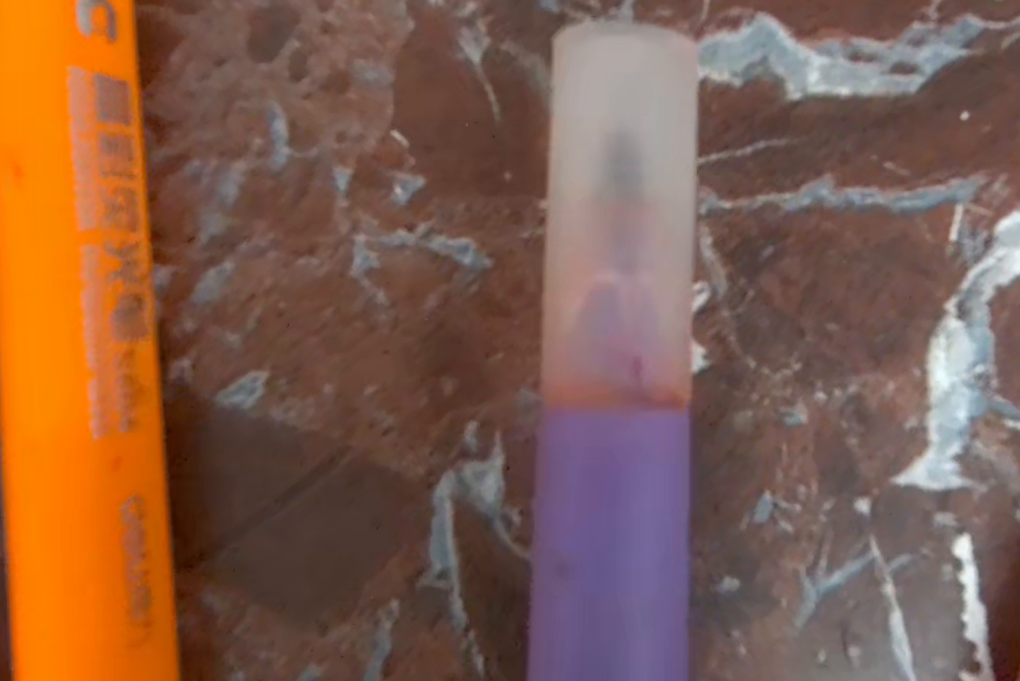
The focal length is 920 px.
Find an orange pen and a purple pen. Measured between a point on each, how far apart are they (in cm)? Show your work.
Orange pen: at (96, 669), depth ≈ 9.4 cm
Purple pen: at (614, 441), depth ≈ 8.6 cm
Gap across the image ≈ 5.8 cm
Depth gap = 9.4 - 8.6 = 0.8 cm
Total distance = √(gap across the image² + depth gap²) = √(5.8² + 0.8²) = 5.9 cm
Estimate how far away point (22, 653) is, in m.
0.095
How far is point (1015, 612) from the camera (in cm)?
11.1
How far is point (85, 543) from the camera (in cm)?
9.5
